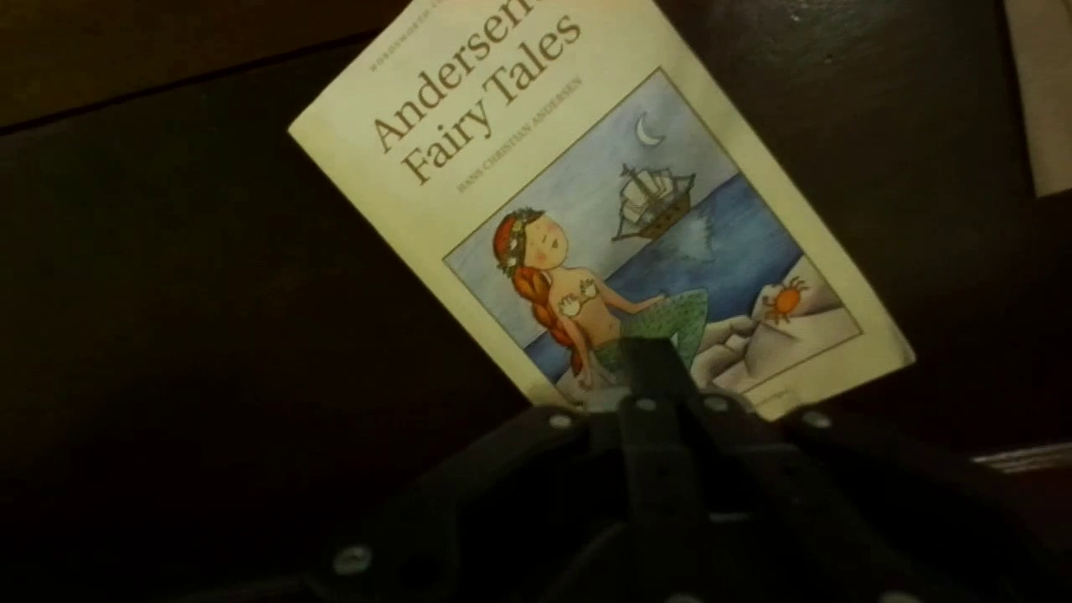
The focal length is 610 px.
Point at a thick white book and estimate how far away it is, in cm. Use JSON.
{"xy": [526, 132], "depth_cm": 21.9}
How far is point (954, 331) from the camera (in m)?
0.245
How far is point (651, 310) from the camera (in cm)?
22.6
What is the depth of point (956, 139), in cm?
22.8
